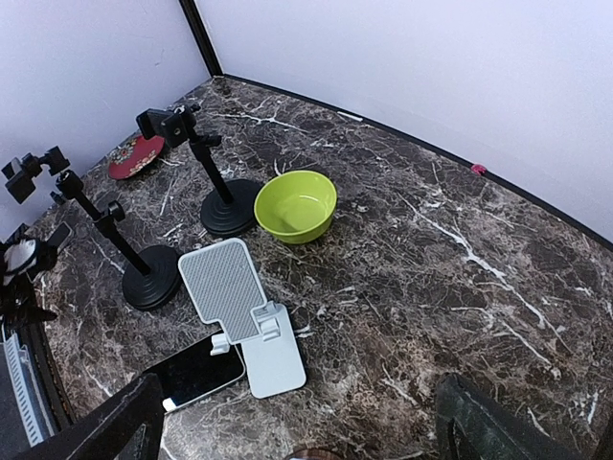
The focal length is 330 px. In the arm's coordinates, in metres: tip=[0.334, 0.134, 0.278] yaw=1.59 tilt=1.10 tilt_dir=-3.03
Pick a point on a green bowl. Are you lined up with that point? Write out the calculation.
Green bowl: at (294, 206)
Going straight down, the gripper lands at: (346, 429)
Offset right in the picture ≈ -0.055 m
Offset up in the picture ≈ 0.306 m
Picture right, in the arm's axes = (cos(yaw), sin(yaw)) = (cos(1.59), sin(1.59)) = (-0.019, 1.000)
Picture up, in the arm's axes = (-sin(yaw), cos(yaw)) = (-1.000, -0.019)
Move = offset right * picture right + offset up * picture up = -0.055 * (-0.019, 1.000) + 0.306 * (-1.000, -0.019) = (-0.305, -0.061) m
Target = tip + move = (0.334, 0.134) + (-0.305, -0.061) = (0.029, 0.073) m
Length of the move = sqrt((-0.305)^2 + (-0.061)^2) = 0.311 m
Lined up (within 0.02 m)? 0.311 >= 0.02, so no
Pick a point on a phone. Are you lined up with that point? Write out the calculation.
Phone: at (192, 374)
Going straight down, the gripper lands at: (346, 429)
Offset right in the picture ≈ -0.184 m
Offset up in the picture ≈ 0.065 m
Picture right, in the arm's axes = (cos(yaw), sin(yaw)) = (cos(1.59), sin(1.59)) = (-0.019, 1.000)
Picture up, in the arm's axes = (-sin(yaw), cos(yaw)) = (-1.000, -0.019)
Move = offset right * picture right + offset up * picture up = -0.184 * (-0.019, 1.000) + 0.065 * (-1.000, -0.019) = (-0.062, -0.185) m
Target = tip + move = (0.334, 0.134) + (-0.062, -0.185) = (0.272, -0.051) m
Length of the move = sqrt((-0.062)^2 + (-0.185)^2) = 0.195 m
Lined up (within 0.02 m)? 0.195 >= 0.02, so no
